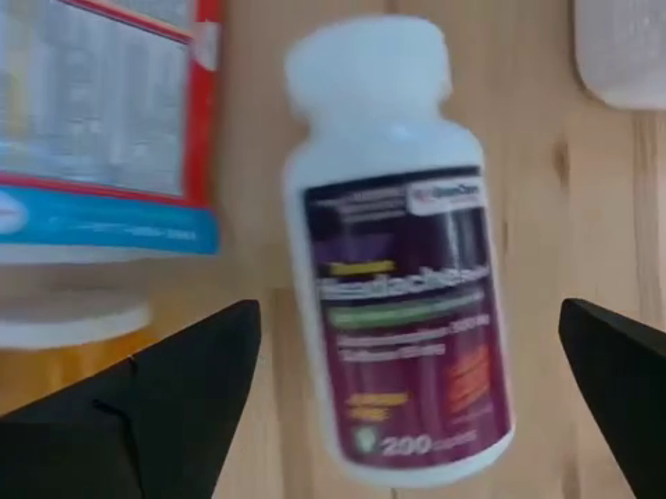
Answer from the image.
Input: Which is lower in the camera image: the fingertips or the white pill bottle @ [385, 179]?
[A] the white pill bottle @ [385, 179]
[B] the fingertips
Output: B
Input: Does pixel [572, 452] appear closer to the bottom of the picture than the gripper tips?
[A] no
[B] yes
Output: B
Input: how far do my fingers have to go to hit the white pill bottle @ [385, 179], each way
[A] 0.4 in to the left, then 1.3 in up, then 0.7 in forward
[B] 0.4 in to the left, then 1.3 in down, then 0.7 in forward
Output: A
